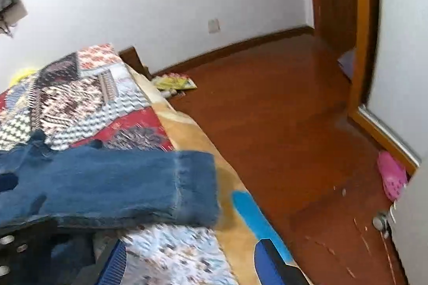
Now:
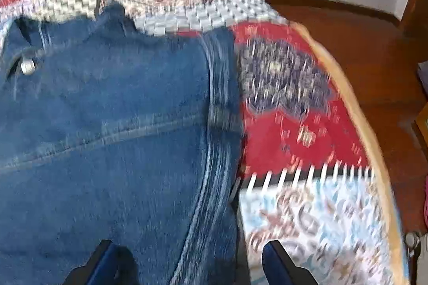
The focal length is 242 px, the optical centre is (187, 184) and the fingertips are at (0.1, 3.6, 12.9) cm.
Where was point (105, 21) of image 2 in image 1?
[29, 149]
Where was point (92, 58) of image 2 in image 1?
[27, 179]
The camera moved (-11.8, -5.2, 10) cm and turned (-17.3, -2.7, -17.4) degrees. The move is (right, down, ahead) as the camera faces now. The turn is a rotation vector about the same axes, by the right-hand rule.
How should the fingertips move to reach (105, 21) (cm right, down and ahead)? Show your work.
Same point in image 1: (29, 149)
Lens distortion: too large to triangulate
Estimated depth ~ 22.2 cm
Right of the camera ~ -9.6 cm
Down from the camera ~ -18.9 cm
Offset = (right, down, depth) - fingertips = (-9.6, -18.9, 22.2) - (0.1, 3.6, 12.9) = (-9.7, -22.5, 9.3) cm
Between the fingers? no
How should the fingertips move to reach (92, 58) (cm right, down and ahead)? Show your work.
Same point in image 1: (27, 179)
Lens distortion: too large to triangulate
Estimated depth ~ 21.1 cm
Right of the camera ~ -9.7 cm
Down from the camera ~ -12.9 cm
Offset = (right, down, depth) - fingertips = (-9.7, -12.9, 21.1) - (0.1, 3.6, 12.9) = (-9.8, -16.5, 8.2) cm
Between the fingers? no
